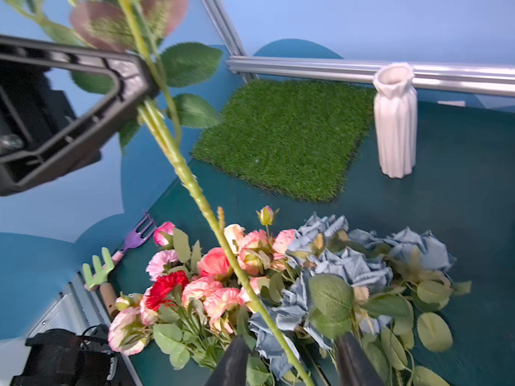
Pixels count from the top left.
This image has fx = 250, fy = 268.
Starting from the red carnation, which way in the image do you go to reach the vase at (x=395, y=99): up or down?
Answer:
up
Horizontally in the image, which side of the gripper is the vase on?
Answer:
right
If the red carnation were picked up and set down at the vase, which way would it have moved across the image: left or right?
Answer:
right
